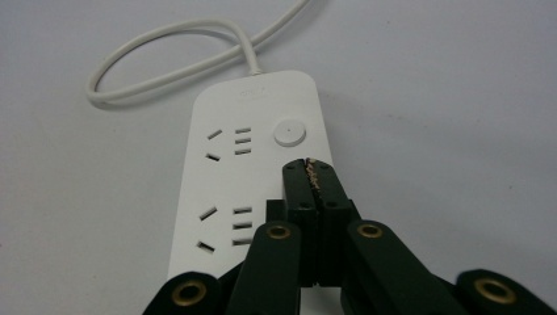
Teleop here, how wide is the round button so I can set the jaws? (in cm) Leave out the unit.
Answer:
1.4
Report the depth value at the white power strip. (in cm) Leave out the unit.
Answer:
13.6
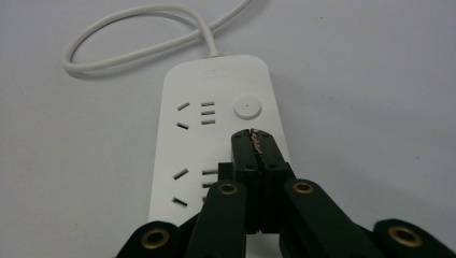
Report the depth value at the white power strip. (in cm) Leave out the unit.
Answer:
13.6
